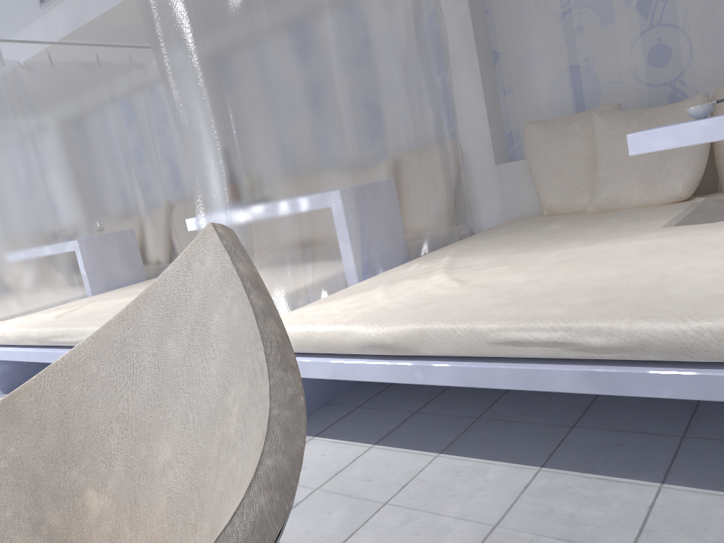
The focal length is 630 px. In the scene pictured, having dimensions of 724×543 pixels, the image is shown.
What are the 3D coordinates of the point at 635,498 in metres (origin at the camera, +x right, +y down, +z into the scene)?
(0.59, 0.49, 1.34)

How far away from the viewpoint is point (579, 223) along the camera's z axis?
2744 millimetres

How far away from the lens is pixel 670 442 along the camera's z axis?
1.54 meters

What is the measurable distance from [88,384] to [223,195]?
1.04 meters

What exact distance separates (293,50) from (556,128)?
4.89ft

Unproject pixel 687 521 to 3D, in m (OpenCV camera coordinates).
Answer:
(0.64, 0.49, 1.23)

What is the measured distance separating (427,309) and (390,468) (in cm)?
44

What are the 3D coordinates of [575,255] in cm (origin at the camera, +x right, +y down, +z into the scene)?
(69, -5, 202)

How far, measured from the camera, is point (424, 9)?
3.21 meters

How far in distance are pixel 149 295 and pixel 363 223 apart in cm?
157

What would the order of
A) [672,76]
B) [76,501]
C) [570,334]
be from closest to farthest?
1. [76,501]
2. [570,334]
3. [672,76]

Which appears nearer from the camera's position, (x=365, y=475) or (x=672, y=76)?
(x=365, y=475)

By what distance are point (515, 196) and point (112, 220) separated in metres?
2.59

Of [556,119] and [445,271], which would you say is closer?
[445,271]

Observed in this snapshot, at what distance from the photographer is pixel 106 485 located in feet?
3.30

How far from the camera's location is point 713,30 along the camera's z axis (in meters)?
2.91

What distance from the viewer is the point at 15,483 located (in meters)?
1.06

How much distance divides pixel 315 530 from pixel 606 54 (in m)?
2.79

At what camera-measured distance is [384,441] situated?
1.88 m

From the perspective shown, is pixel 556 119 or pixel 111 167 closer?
pixel 556 119

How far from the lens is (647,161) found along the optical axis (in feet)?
9.24

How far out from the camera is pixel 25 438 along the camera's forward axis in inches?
43.1

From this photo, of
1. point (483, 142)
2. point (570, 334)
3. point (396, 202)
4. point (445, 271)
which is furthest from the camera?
point (483, 142)
